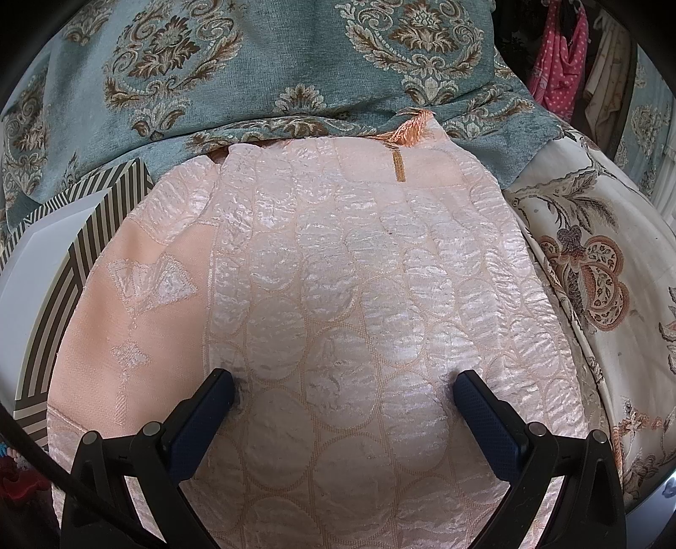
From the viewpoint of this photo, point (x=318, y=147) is 21 centimeters away.
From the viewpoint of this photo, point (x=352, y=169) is 19 centimeters away.
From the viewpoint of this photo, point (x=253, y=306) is 12 centimeters away.
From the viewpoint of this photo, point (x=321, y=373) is 10 centimeters away.
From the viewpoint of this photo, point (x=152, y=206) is 14 centimeters away.
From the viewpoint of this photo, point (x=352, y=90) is 23 centimeters away.
